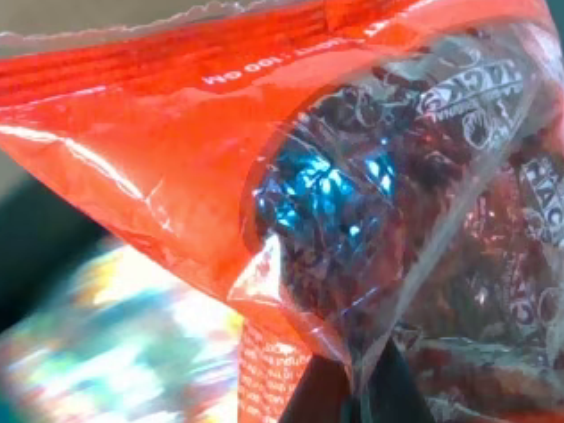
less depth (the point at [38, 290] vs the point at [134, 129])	the point at [134, 129]
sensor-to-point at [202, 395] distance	256 millimetres
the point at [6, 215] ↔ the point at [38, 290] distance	60 millimetres
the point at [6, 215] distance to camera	239 millimetres
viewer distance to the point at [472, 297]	112 millimetres
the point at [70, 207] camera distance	267 millimetres
